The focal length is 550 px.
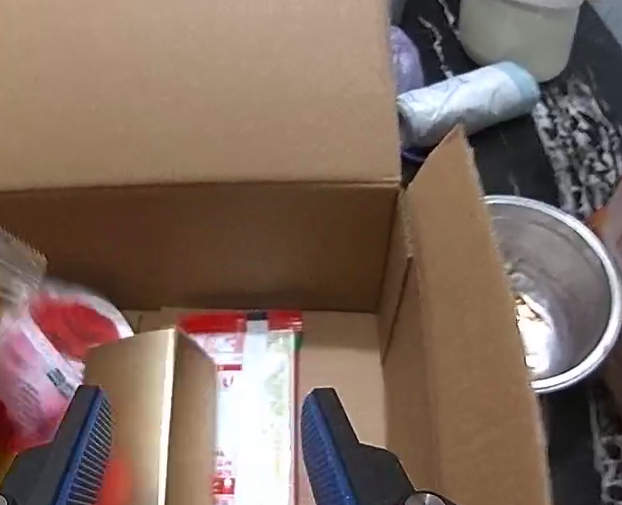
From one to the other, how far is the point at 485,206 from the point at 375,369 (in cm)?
12.2

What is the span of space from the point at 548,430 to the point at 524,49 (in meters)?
0.278

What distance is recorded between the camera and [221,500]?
20.0 cm

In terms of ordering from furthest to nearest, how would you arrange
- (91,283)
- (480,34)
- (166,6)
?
(480,34)
(91,283)
(166,6)

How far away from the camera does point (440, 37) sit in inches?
17.96

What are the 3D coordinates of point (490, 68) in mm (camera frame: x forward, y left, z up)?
(359, -131, 127)

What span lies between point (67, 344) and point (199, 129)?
4.81 inches

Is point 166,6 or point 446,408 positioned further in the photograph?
point 166,6

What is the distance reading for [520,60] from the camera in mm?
382

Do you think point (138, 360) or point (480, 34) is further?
point (480, 34)

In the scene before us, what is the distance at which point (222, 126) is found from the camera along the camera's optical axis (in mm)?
204

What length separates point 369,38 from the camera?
0.202 meters

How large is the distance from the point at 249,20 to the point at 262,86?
2.8 cm

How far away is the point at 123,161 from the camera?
0.205 meters

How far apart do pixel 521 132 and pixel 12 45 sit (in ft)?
1.075

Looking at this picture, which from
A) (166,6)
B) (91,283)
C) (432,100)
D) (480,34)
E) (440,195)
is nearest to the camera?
(440,195)

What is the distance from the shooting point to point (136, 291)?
0.257 m

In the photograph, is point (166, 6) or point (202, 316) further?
point (202, 316)

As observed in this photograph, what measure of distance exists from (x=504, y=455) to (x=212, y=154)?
0.148 m

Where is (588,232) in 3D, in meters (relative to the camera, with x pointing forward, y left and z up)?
(0.230, -0.129, 0.009)

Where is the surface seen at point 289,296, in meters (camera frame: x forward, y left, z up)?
(0.259, 0.010, -0.021)

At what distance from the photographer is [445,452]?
0.138 metres

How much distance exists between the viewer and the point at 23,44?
20.2 centimetres
